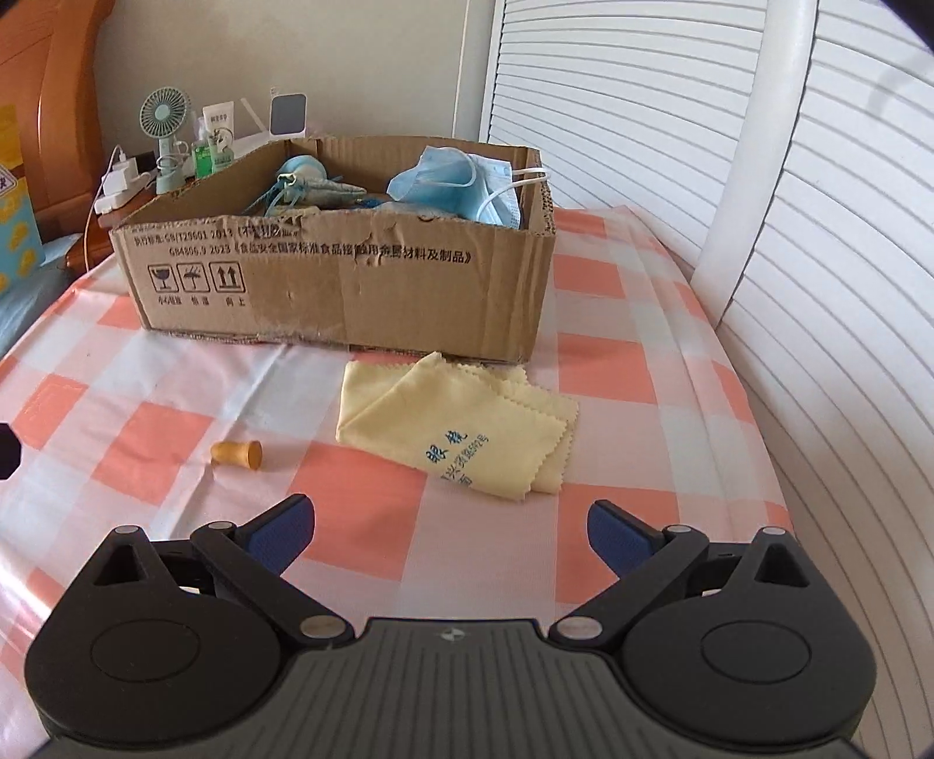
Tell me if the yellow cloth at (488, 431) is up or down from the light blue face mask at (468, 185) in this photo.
down

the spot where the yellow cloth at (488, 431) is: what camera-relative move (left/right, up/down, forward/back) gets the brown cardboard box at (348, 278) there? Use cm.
6.6 right, 7.3 down, 0.6 back

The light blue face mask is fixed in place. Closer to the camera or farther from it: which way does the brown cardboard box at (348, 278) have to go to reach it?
farther

